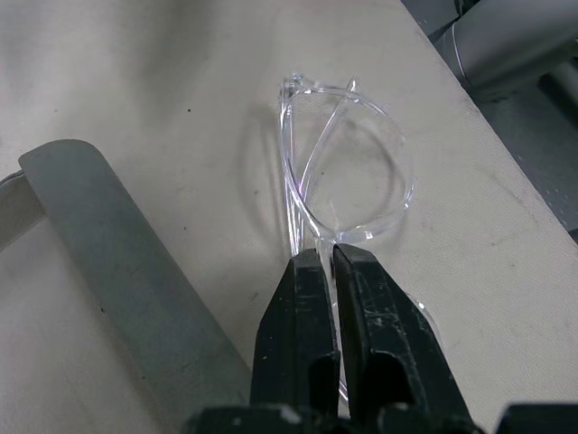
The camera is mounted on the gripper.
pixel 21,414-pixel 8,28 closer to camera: pixel 21,414
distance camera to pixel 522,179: 5.1 inches
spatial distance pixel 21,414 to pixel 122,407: 1.3 inches
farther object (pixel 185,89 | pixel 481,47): pixel 481,47
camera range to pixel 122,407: 4.4 inches
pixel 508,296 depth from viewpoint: 4.8 inches
